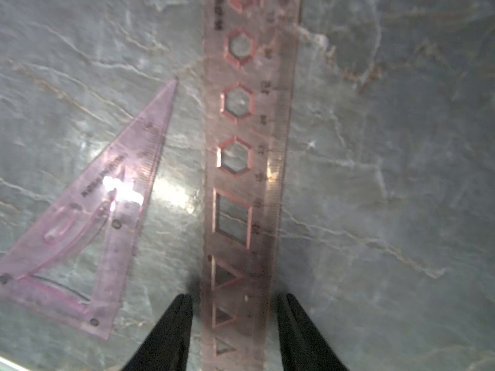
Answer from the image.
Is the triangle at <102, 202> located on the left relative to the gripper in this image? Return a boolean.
true
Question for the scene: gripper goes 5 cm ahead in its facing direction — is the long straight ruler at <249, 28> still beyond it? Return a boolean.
false
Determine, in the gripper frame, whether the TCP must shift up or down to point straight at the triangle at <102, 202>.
up
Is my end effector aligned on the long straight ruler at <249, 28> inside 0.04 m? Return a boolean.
false
